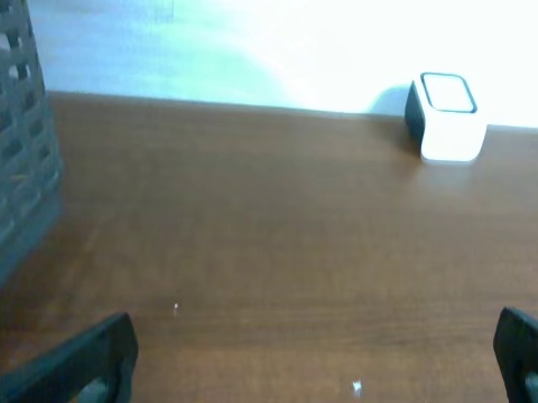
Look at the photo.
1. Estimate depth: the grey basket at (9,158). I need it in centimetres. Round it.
~27 cm
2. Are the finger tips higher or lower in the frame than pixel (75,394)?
Higher
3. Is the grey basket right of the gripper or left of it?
Left
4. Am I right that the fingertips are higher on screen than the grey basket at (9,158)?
No
